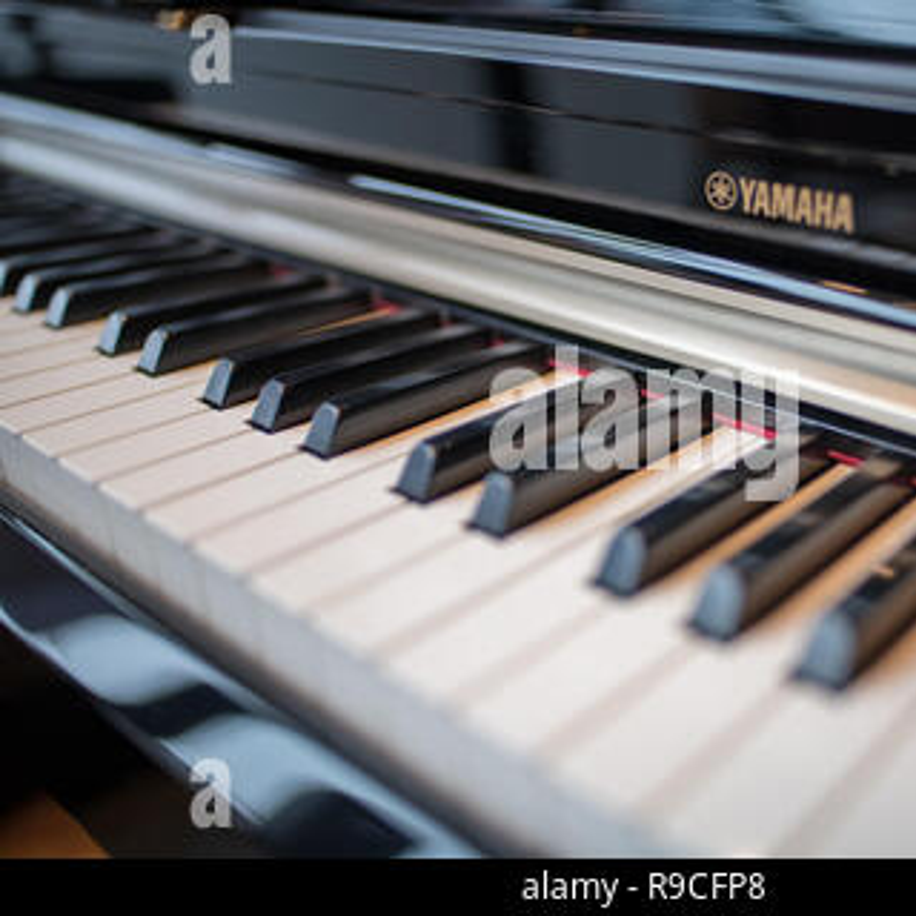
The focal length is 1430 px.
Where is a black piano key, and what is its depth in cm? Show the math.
Position in the image: (416, 396)
Endpoints: (304, 442), (545, 347)
Size in pixels = √((545 - 304)² + (442 - 347)²) = 259 px
True size ≈ 8.3 cm
Depth = focal length · true size / size in pixels = 1430 · 8.3 / 259 = 45.8 cm
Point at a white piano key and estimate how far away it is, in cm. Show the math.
Position in the image: (499, 556)
Endpoints: (330, 634), (742, 436)
Size in pixels = √((742 - 330)² + (634 - 436)²) = 457 px
True size ≈ 12.1 cm
Depth = focal length · true size / size in pixels = 1430 · 12.1 / 457 = 37.9 cm
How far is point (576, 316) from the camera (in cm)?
47.7
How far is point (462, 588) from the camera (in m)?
0.373
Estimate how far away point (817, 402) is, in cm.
42.4
